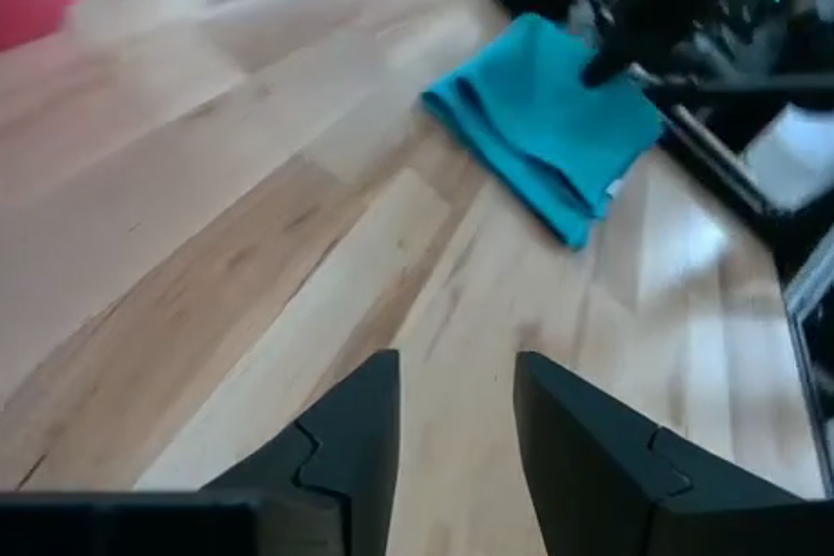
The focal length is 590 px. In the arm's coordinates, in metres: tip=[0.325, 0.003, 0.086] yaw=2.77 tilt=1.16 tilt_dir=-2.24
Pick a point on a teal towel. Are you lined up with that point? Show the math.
Teal towel: pixel (546, 120)
Going straight down, the gripper lands at: (252, 535)
Error right in the picture: about 0.153 m
Error up in the picture: about 0.310 m
Picture right, in the arm's axes = (cos(yaw), sin(yaw)) = (cos(2.77), sin(2.77)) = (-0.932, 0.363)
Picture up, in the arm's axes = (-sin(yaw), cos(yaw)) = (-0.363, -0.932)
Move = error right * picture right + error up * picture up = 0.153 * (-0.932, 0.363) + 0.310 * (-0.363, -0.932) = (-0.255, -0.233) m
Goal = tip + move = (0.325, 0.003) + (-0.255, -0.233) = (0.070, -0.230) m
Distance to move = sqrt((-0.255)^2 + (-0.233)^2) = 0.345 m
Lined up (within 0.02 m)? 0.345 >= 0.02, so no
